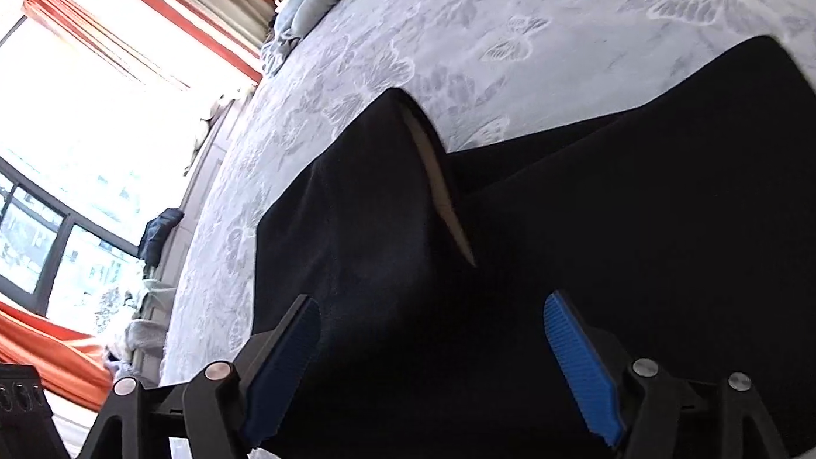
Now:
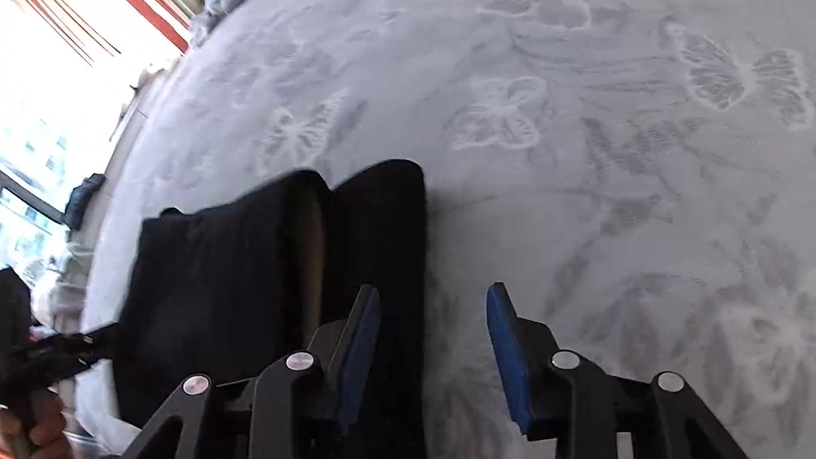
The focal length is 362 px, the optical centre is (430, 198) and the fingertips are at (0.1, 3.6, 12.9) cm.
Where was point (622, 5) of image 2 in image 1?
[806, 12]
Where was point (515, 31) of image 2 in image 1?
[713, 44]
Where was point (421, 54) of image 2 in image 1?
[599, 72]
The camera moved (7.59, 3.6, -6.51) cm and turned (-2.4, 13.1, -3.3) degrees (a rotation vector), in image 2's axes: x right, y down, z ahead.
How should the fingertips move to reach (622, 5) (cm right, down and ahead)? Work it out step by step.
In image 1: (806, 12)
Lens distortion: too large to triangulate
Depth ~ 22.6 cm
Right of the camera ~ 15.2 cm
Down from the camera ~ -15.3 cm
Offset = (right, down, depth) - fingertips = (15.2, -15.3, 22.6) - (0.1, 3.6, 12.9) = (15.1, -18.9, 9.7) cm
Between the fingers? no
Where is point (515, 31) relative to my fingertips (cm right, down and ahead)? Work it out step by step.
In image 1: (713, 44)
Lens distortion: too large to triangulate
Depth ~ 25.7 cm
Right of the camera ~ 6.7 cm
Down from the camera ~ -13.1 cm
Offset = (right, down, depth) - fingertips = (6.7, -13.1, 25.7) - (0.1, 3.6, 12.9) = (6.6, -16.7, 12.8) cm
Between the fingers? no
